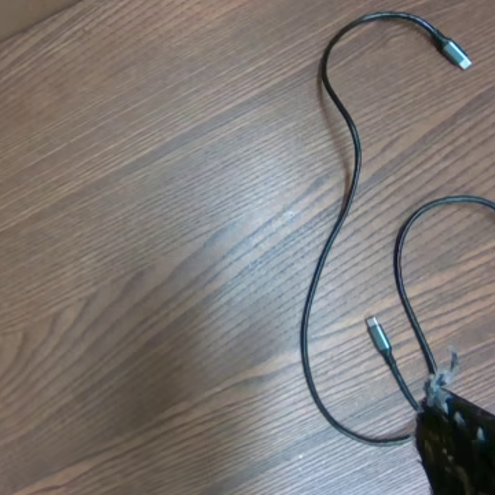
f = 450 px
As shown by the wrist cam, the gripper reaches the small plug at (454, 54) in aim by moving up.
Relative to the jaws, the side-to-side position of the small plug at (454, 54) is 0.221 m to the right.
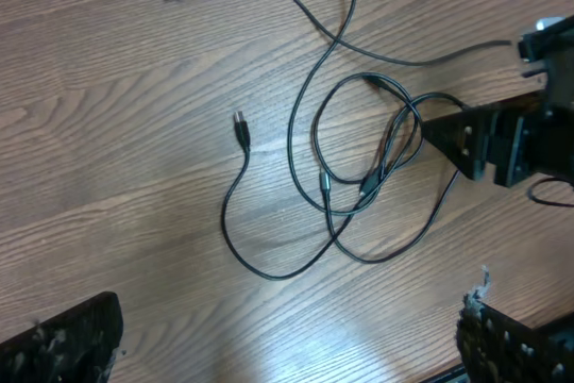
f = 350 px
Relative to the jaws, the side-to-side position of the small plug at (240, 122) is 0.064 m to the left.
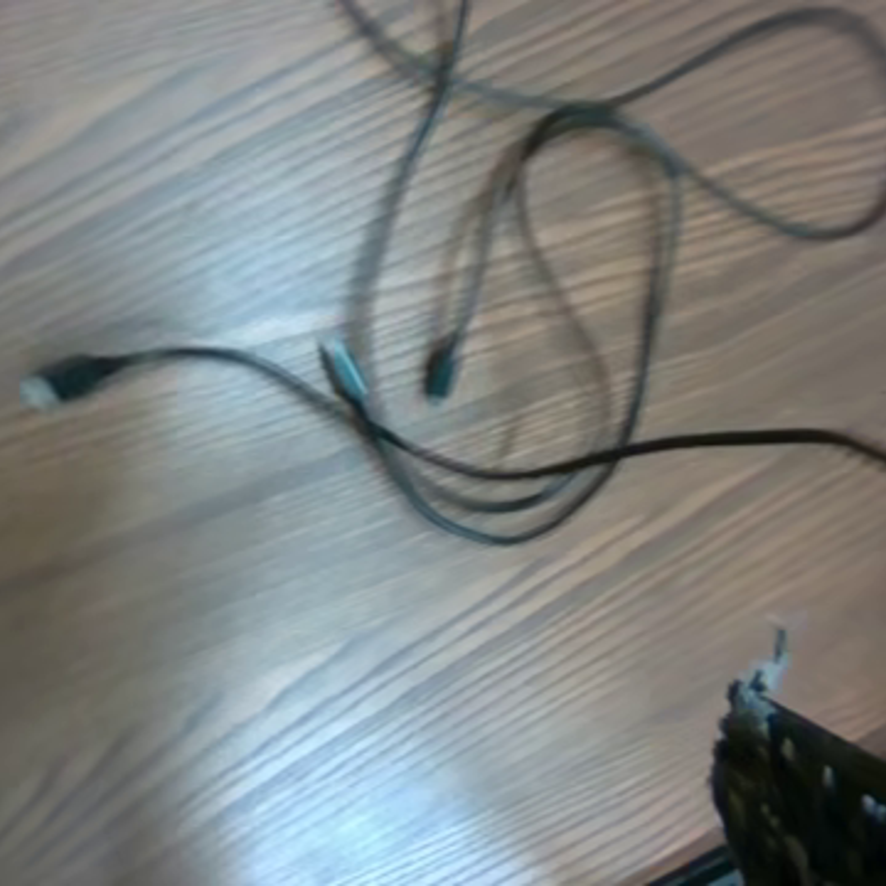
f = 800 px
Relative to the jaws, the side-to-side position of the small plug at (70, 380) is 0.122 m to the left.
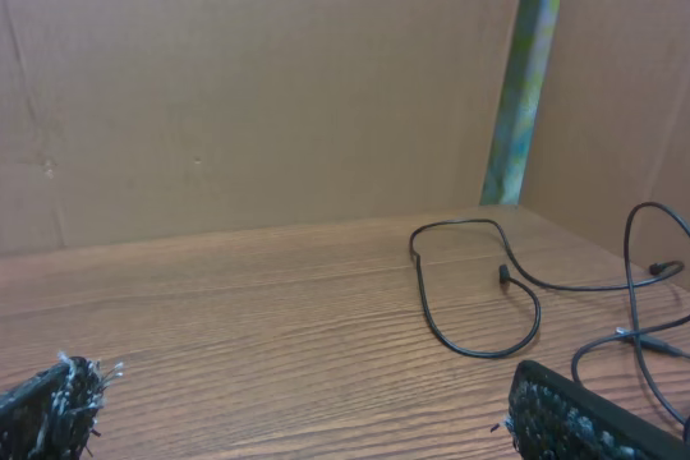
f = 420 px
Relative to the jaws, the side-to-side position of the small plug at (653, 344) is 0.320 m to the right.
